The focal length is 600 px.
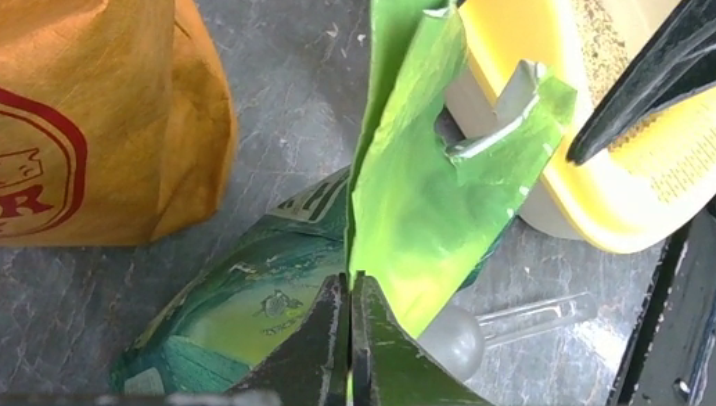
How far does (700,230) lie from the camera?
60.5 cm

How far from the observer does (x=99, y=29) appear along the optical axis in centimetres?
17.4

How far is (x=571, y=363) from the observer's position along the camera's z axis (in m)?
0.495

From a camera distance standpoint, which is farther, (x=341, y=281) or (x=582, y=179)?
(x=582, y=179)

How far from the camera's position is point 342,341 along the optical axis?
0.105 metres

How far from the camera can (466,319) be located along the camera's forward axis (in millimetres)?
424

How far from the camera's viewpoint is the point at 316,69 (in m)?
0.458

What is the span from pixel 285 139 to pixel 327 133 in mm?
34

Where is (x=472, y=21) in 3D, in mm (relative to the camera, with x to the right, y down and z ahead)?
(80, -126, 418)

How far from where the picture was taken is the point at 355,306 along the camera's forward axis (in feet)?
0.403

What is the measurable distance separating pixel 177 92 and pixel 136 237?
8.5 cm

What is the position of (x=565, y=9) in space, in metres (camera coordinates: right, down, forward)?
(0.133, -0.124, 0.384)

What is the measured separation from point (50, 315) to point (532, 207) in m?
0.346

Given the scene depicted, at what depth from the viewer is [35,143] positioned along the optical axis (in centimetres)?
19.8

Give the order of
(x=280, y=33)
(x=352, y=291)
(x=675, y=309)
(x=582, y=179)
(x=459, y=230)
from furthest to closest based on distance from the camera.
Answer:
(x=675, y=309), (x=280, y=33), (x=582, y=179), (x=459, y=230), (x=352, y=291)

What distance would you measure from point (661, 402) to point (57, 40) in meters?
0.550

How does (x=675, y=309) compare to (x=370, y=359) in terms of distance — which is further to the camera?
(x=675, y=309)

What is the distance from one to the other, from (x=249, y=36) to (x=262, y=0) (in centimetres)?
3.4

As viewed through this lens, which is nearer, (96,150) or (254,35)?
(96,150)

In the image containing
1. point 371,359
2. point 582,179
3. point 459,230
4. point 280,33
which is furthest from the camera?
point 280,33

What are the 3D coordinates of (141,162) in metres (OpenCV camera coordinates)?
(-0.095, -0.018, 0.264)

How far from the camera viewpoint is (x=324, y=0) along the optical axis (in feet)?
1.569
